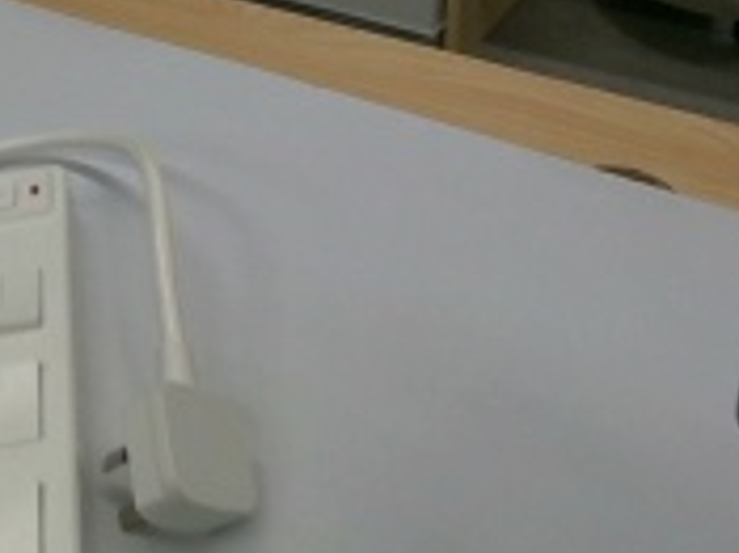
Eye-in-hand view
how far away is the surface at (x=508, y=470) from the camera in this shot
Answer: 27.9 cm
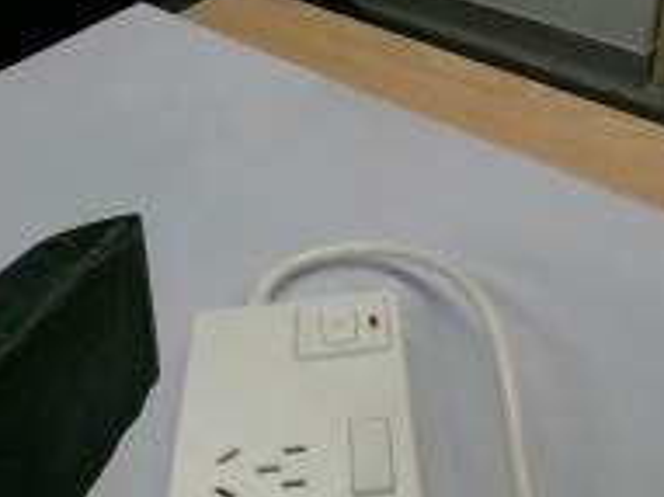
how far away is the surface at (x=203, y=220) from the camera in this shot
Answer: 39.8 cm
